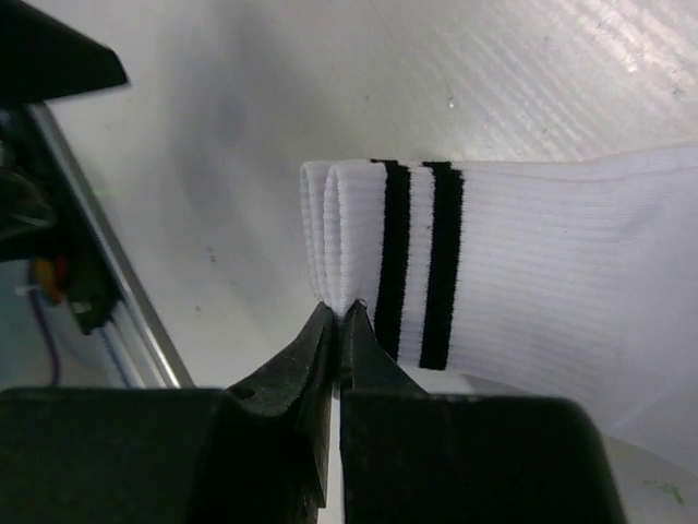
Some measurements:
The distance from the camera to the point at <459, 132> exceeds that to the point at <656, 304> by 1 inch.
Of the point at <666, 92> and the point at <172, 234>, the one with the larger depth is the point at <172, 234>.
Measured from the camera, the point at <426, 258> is 6 inches away.
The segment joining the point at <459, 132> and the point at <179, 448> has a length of 6 inches.
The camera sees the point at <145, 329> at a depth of 12 inches.
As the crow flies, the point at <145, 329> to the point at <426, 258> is 9 inches.
